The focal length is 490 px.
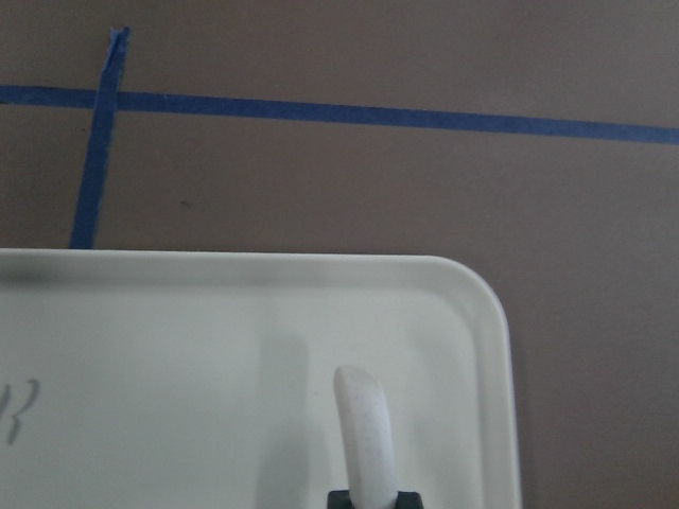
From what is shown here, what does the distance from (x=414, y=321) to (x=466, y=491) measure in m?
0.076

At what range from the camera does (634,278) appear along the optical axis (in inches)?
10.43

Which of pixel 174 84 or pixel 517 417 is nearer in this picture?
pixel 517 417

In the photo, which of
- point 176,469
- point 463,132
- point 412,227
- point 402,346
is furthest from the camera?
point 463,132

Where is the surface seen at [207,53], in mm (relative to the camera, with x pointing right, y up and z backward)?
(-70, 107, -260)

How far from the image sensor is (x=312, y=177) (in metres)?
0.248

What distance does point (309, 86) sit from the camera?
264mm

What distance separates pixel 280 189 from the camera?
24.4 cm

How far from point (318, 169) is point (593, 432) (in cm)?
18.6

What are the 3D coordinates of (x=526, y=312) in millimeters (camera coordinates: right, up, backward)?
(94, -28, -248)

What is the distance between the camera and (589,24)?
1.025 ft

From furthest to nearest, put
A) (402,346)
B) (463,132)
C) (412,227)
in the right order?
(463,132), (412,227), (402,346)

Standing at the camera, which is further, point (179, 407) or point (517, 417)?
point (517, 417)

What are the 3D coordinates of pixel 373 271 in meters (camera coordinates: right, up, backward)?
(0.016, -0.007, -0.232)

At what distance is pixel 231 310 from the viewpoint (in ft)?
0.722

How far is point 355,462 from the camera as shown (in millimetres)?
146

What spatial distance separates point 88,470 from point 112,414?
22 millimetres

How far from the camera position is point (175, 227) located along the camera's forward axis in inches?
9.04

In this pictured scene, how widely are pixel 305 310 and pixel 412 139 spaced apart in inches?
4.37

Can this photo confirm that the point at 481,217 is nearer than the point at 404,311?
No

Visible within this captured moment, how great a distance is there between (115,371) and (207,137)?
118 mm

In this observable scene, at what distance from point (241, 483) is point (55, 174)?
0.528ft

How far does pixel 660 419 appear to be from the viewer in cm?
24.5
